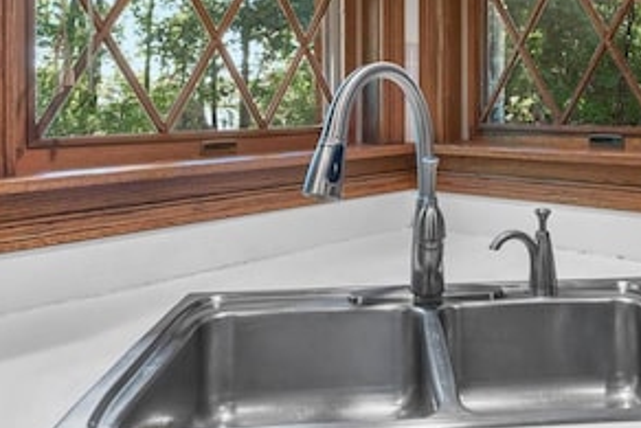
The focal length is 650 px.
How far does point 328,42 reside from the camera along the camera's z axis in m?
1.77

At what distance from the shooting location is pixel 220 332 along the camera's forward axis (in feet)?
3.85

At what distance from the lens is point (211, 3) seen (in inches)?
59.5

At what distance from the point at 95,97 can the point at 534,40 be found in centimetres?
105

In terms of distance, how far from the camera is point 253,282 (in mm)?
1333

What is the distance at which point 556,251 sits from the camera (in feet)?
4.83

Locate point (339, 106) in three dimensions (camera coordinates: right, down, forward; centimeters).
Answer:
(4, -18, 109)

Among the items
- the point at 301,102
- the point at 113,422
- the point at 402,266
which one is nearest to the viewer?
the point at 113,422

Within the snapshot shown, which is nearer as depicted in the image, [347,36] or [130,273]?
[130,273]

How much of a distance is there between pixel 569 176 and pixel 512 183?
0.52 ft

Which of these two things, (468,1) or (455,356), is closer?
(455,356)

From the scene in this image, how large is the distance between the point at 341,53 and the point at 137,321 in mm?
935

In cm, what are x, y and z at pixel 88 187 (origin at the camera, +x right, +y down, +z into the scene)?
(-40, -5, 122)

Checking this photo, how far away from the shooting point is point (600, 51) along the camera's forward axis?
1464 mm

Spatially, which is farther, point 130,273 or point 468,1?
point 468,1

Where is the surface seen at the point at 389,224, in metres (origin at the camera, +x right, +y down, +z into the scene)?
(0.19, 0.02, 1.72)

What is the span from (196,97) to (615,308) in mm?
992

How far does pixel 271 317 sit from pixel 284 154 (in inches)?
18.3

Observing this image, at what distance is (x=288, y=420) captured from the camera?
3.74 feet

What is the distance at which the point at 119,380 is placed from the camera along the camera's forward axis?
2.95 ft

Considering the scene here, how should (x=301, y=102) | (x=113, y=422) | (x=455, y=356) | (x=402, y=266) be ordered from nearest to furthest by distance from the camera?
(x=113, y=422)
(x=455, y=356)
(x=402, y=266)
(x=301, y=102)

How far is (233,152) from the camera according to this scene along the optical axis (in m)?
1.55

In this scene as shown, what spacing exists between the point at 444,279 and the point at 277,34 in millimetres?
774
